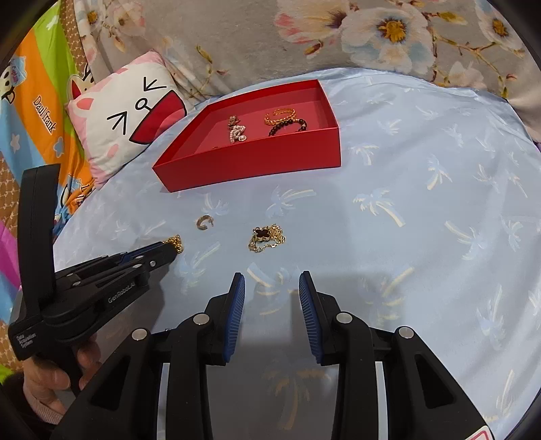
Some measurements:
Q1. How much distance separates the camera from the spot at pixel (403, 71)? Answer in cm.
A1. 31.5 cm

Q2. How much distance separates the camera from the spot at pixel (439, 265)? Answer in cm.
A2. 12.2 cm

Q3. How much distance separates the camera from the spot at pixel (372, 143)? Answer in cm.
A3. 23.5 cm

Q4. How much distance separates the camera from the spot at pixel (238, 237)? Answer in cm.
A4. 19.3 cm

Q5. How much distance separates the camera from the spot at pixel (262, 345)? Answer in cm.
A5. 12.5 cm

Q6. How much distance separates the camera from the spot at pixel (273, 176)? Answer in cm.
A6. 23.8 cm

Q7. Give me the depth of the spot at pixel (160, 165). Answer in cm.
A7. 23.9 cm

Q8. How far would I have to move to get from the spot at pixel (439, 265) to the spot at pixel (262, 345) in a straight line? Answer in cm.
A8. 14.4 cm

